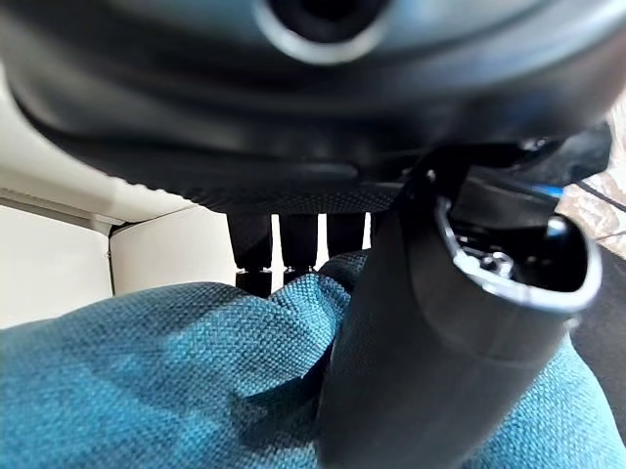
Looking through the camera, point column 472, row 336 is about six centimetres away.
The range from the camera to point column 464, row 196 is six centimetres.
The distance of point column 278, row 164 from point column 472, row 336 is about five centimetres.
